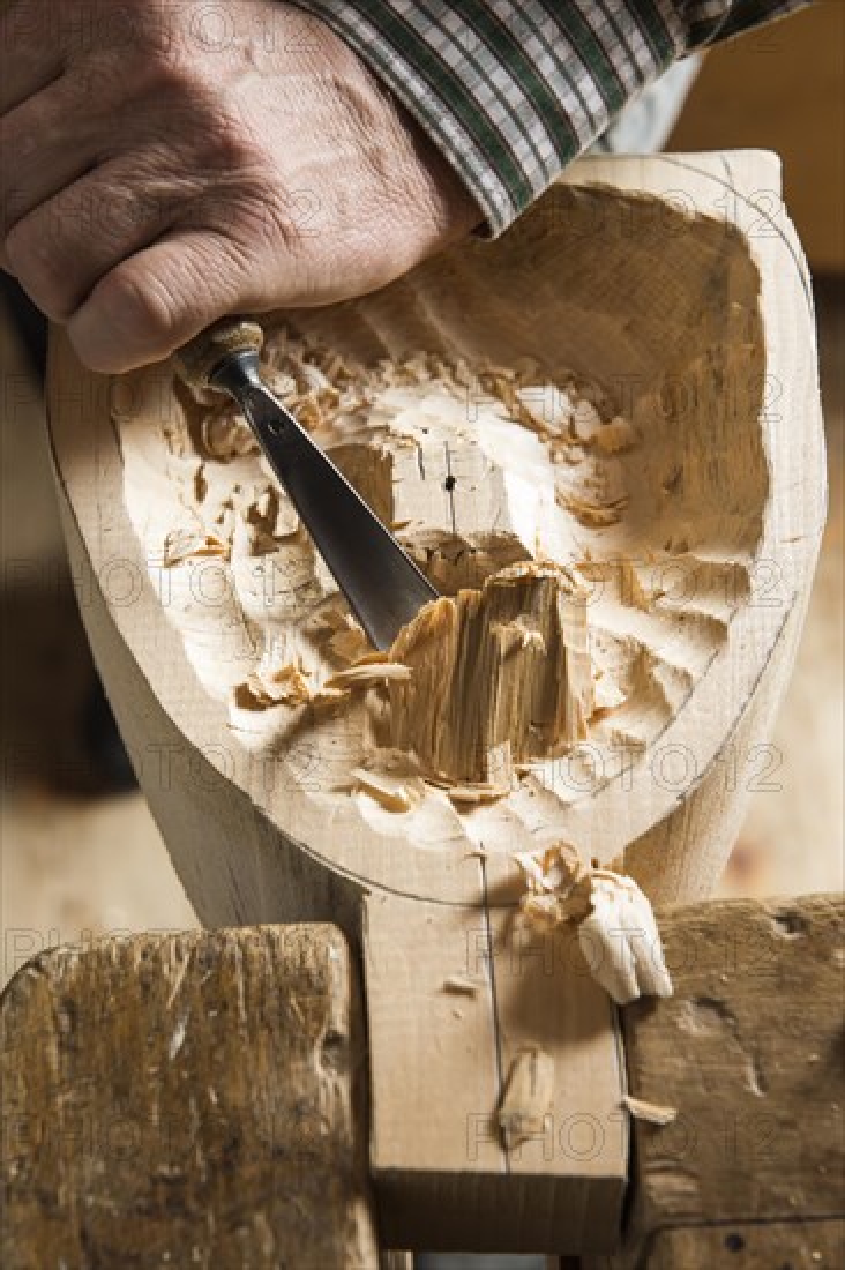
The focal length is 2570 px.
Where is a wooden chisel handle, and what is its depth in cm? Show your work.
Location: (215, 349)
Endpoints: (178, 372), (257, 324)
Span in pixels = √((257 - 178)² + (372 - 324)²) = 92 px
True span ≈ 2.3 cm
Distance from the camera = focal length · true span / span in pixels = 2570 · 2.3 / 92 = 64.2 cm
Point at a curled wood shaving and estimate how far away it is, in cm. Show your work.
Location: (599, 920)
Endpoints: (534, 853), (668, 996)
Span in pixels = √((668 - 534)² + (996 - 853)²) = 196 px
True span ≈ 4.0 cm
Distance from the camera = focal length · true span / span in pixels = 2570 · 4.0 / 196 = 52.4 cm
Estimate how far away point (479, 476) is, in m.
0.633
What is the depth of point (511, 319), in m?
0.696
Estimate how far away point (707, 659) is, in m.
0.580
